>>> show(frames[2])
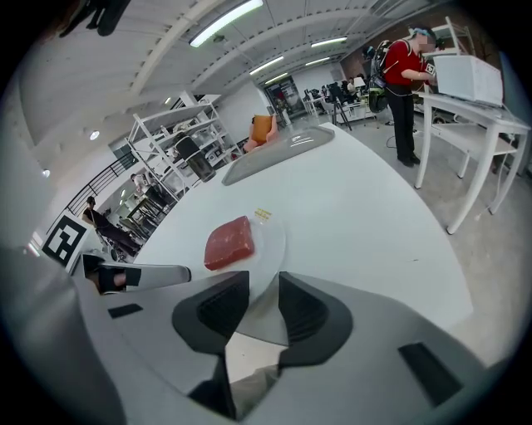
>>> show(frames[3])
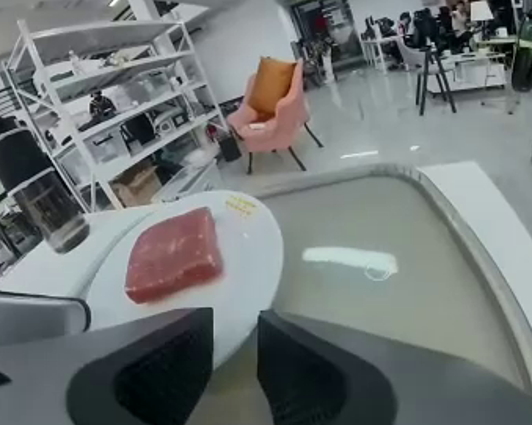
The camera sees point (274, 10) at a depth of 422.3 centimetres.
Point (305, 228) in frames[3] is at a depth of 20.2 centimetres.
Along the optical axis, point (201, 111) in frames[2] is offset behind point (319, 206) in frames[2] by 236.6 centimetres.
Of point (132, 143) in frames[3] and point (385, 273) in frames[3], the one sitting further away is point (132, 143) in frames[3].
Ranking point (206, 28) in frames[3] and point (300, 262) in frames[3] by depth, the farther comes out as point (206, 28) in frames[3].
